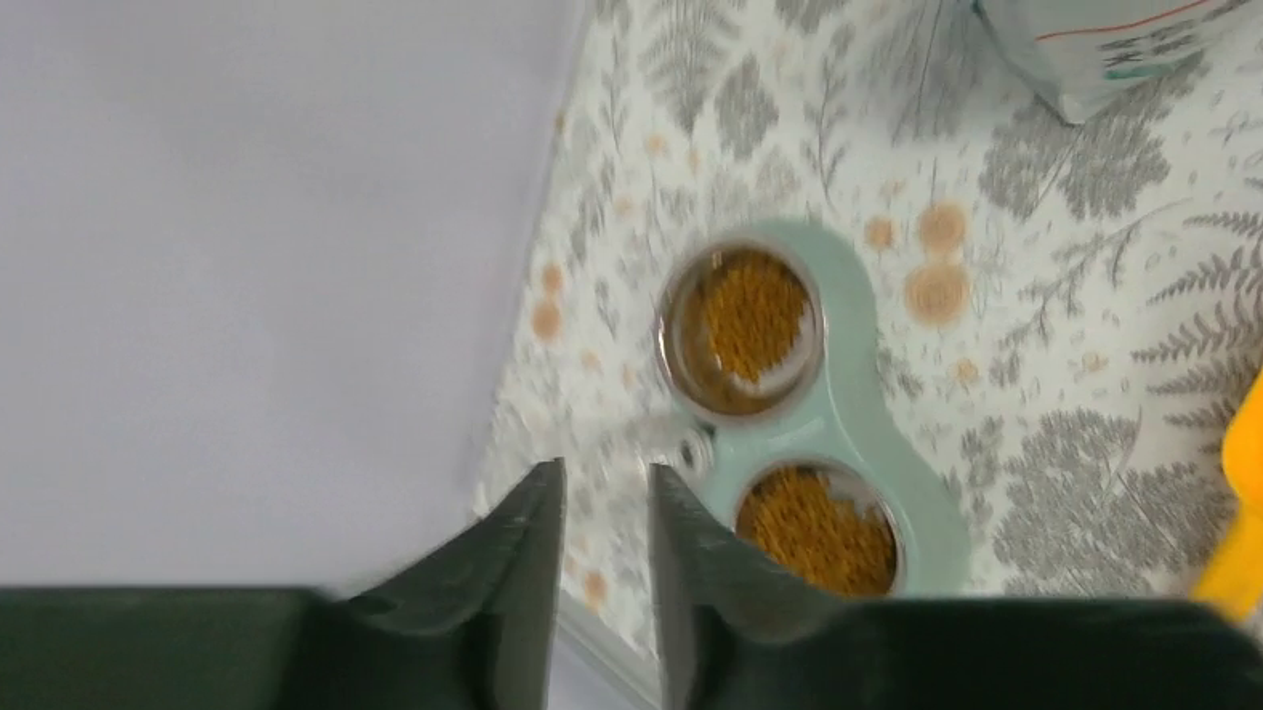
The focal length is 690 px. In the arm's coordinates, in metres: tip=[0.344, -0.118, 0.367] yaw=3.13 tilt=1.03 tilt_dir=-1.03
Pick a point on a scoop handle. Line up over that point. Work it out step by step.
Scoop handle: pixel (1254, 548)
Going straight down, the gripper lands at: (993, 400)
Gap right in the picture ~ 0.119 m
Gap up in the picture ~ -0.061 m
Picture right, in the arm's axes = (cos(yaw), sin(yaw)) = (cos(3.13), sin(3.13)) = (-1.000, 0.012)
Picture up, in the arm's axes = (-sin(yaw), cos(yaw)) = (-0.012, -1.000)
Move = gap right * picture right + gap up * picture up = 0.119 * (-1.000, 0.012) + (-0.061) * (-0.012, -1.000) = (-0.118, 0.062) m
Goal = tip + move = (0.344, -0.118) + (-0.118, 0.062) = (0.226, -0.056) m
Distance to move = sqrt((-0.118)**2 + 0.062**2) = 0.133 m
Lined up before the move (within 0.02 m)? 0.133 >= 0.02, so no
